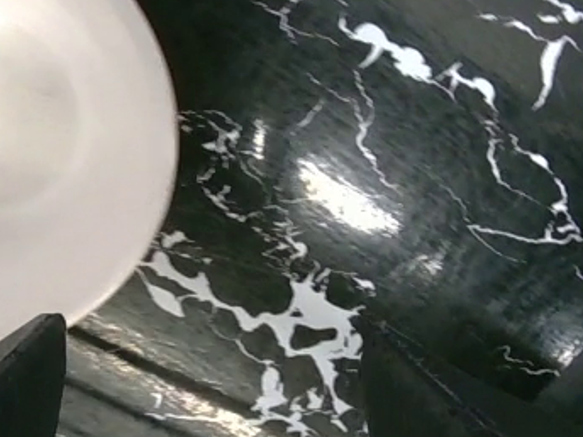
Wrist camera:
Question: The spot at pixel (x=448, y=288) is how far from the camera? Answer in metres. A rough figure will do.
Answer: ~0.25m

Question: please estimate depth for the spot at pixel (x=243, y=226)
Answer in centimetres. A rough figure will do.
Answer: ~23cm

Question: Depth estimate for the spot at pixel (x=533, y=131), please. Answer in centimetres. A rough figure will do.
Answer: ~24cm

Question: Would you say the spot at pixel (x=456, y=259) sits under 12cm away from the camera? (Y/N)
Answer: N

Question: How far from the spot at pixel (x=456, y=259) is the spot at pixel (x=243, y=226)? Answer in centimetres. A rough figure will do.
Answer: ~8cm

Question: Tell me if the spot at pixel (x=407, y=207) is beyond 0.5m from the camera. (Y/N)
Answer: N

